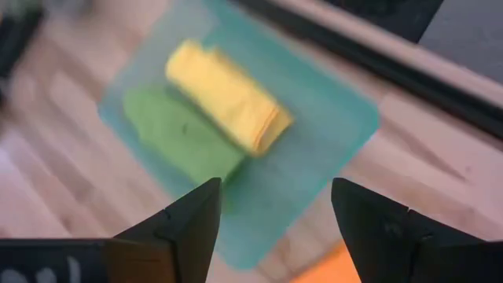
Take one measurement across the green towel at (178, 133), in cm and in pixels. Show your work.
Physical span ≈ 6.3 cm
Endpoints: (161, 155), (196, 112)
Apparent span = √((196 − 161)² + (155 − 112)²) = 55 px
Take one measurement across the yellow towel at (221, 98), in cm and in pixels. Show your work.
Physical span ≈ 5.9 cm
Endpoints: (208, 114), (245, 73)
Apparent span = √((245 − 208)² + (114 − 73)²) = 55 px
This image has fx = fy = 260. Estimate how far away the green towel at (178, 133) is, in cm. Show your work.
Distance = focal length × physical span / apparent span = 260 × 6.3 / 55 = 29.8 cm
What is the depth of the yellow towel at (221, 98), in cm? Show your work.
Distance = focal length × physical span / apparent span = 260 × 5.9 / 55 = 27.9 cm
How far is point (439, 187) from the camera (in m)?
0.24
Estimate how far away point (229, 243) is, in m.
0.30
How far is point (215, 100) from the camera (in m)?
0.27
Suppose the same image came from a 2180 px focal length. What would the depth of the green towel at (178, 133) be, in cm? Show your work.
Distance = focal length × physical span / apparent span = 2180 × 6.3 / 55 = 249.7 cm
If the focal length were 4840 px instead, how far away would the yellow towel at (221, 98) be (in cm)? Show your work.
Distance = focal length × physical span / apparent span = 4840 × 5.9 / 55 = 519.2 cm
